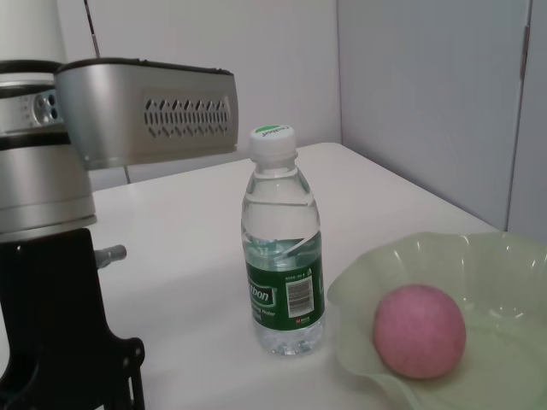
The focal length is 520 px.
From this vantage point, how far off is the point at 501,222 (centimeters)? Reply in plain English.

The range from the camera to the point at 501,222 is 56.7 cm.

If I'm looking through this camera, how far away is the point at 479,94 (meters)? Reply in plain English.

The camera sees the point at 479,94 at a depth of 0.554 m.

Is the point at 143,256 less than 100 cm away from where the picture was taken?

Yes

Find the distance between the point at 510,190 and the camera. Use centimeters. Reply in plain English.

Along the camera's viewing axis, the point at 510,190 is 54.2 cm out.

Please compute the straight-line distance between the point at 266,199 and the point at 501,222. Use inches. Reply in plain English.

distance from the point at 266,199 to the point at 501,222 is roughly 12.6 in

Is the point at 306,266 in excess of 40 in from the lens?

No

